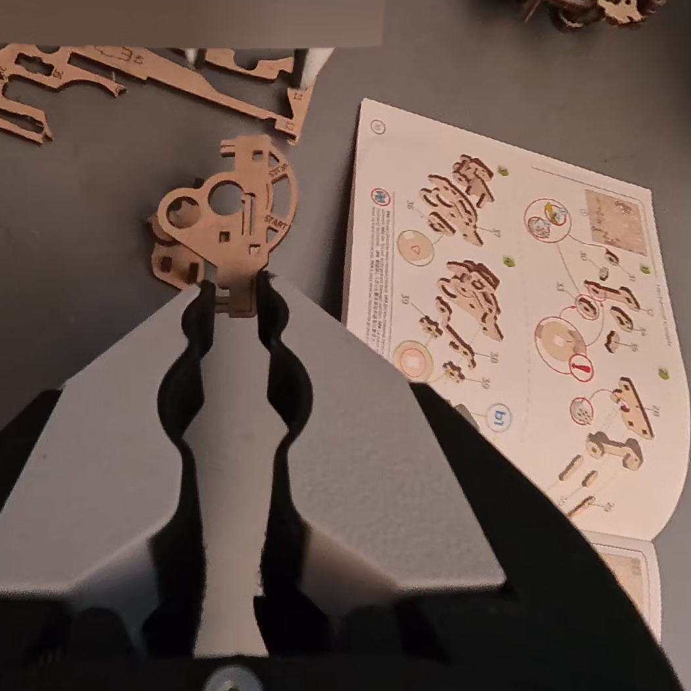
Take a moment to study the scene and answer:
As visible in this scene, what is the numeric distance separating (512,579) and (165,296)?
0.138 metres

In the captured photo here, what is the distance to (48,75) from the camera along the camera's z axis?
167mm

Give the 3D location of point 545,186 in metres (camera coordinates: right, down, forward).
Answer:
(0.080, -0.068, 0.243)

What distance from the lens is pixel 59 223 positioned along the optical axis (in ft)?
0.529

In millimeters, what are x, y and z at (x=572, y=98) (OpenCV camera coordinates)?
(97, -112, 261)

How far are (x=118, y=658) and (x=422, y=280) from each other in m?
0.165

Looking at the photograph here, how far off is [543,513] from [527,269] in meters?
0.158

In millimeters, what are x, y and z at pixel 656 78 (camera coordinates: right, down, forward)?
(142, -128, 284)

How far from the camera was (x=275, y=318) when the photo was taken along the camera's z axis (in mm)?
120

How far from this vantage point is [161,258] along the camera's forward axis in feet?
0.560

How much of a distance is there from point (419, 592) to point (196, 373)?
0.057 meters

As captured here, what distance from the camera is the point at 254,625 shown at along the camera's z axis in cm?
16.9

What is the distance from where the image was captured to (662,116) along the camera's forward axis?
0.281 m

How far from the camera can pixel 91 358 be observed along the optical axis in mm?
159

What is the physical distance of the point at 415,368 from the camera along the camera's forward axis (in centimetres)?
18.9

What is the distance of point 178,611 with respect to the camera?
0.522 ft
